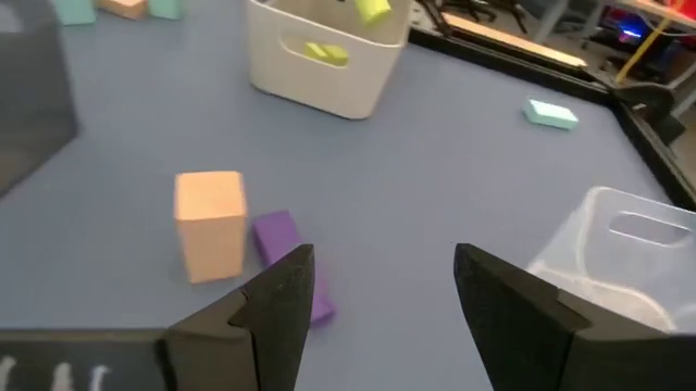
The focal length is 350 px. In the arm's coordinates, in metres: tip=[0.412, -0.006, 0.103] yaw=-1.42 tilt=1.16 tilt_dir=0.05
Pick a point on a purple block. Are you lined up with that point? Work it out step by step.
Purple block: pixel (281, 244)
Where the gripper would land if lowered vertically: (321, 373)
Gap right in the image ≈ -0.032 m
Gap up in the image ≈ 0.065 m
Image right, in the arm's axes = (cos(yaw), sin(yaw)) = (cos(-1.42), sin(-1.42)) = (0.150, -0.989)
Image up, in the arm's axes = (-sin(yaw), cos(yaw)) = (0.989, 0.150)
Move = gap right * image right + gap up * image up = -0.032 * (0.150, -0.989) + 0.065 * (0.989, 0.150) = (0.059, 0.041) m
Target = tip + move = (0.412, -0.006) + (0.059, 0.041) = (0.471, 0.035) m
Distance to move = sqrt(0.059^2 + 0.041^2) = 0.072 m
Lined up (within 0.02 m)? 0.072 >= 0.02, so no
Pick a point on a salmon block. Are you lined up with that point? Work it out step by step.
Salmon block: pixel (210, 226)
Where the gripper would land if lowered vertically: (321, 373)
Gap right in the image ≈ -0.065 m
Gap up in the image ≈ 0.042 m
Image right, in the arm's axes = (cos(yaw), sin(yaw)) = (cos(-1.42), sin(-1.42)) = (0.150, -0.989)
Image up, in the arm's axes = (-sin(yaw), cos(yaw)) = (0.989, 0.150)
Move = gap right * image right + gap up * image up = -0.065 * (0.150, -0.989) + 0.042 * (0.989, 0.150) = (0.032, 0.071) m
Target = tip + move = (0.412, -0.006) + (0.032, 0.071) = (0.444, 0.065) m
Distance to move = sqrt(0.032^2 + 0.071^2) = 0.078 m
Lined up (within 0.02 m)? 0.078 >= 0.02, so no
